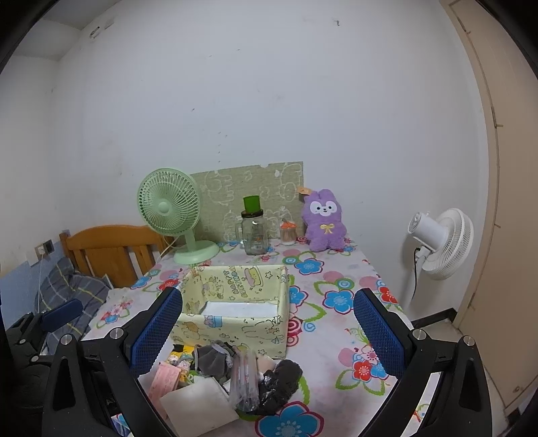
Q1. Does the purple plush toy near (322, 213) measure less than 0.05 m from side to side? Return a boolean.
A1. False

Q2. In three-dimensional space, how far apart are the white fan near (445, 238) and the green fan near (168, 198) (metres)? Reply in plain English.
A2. Straight-line distance, the white fan near (445, 238) to the green fan near (168, 198): 0.942 m.

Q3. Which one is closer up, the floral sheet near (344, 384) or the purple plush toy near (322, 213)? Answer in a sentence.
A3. Weighing the floral sheet near (344, 384) against the purple plush toy near (322, 213) for camera distance, the nearer is the floral sheet.

